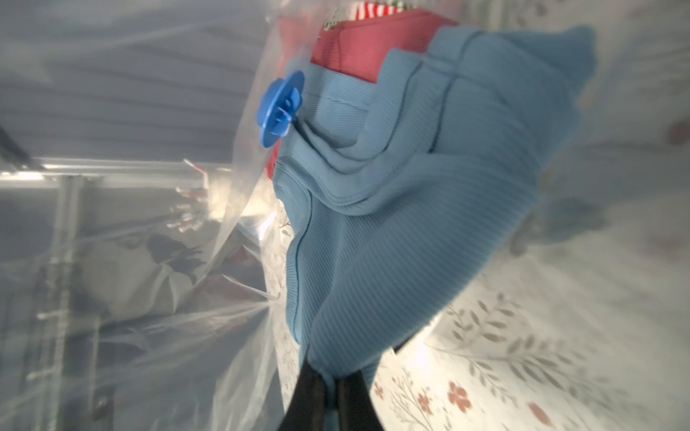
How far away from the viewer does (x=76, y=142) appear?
0.483 meters

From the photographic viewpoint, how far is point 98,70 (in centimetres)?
37.7

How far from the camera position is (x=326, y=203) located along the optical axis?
6.53 inches

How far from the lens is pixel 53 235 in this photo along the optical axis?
0.473 m

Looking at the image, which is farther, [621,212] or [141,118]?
[141,118]

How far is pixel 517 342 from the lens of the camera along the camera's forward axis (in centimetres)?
12.8

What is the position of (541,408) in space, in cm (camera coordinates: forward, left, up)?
(12.1, -10.4, -9.2)

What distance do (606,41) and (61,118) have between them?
0.690 m

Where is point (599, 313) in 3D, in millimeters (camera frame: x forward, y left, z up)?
(102, -112, -40)

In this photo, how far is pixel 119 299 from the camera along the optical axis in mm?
487

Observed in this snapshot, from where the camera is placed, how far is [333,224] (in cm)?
16.6

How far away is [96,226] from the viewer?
0.513 meters

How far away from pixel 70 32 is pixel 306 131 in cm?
39.7

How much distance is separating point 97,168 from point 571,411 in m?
0.777

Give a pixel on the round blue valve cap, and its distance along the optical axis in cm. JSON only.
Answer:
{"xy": [279, 109], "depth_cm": 16.5}

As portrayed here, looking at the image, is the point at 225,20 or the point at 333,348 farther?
the point at 225,20

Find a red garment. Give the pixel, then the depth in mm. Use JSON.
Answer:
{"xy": [354, 49], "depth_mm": 159}

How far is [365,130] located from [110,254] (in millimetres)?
622

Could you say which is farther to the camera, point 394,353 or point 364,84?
point 394,353
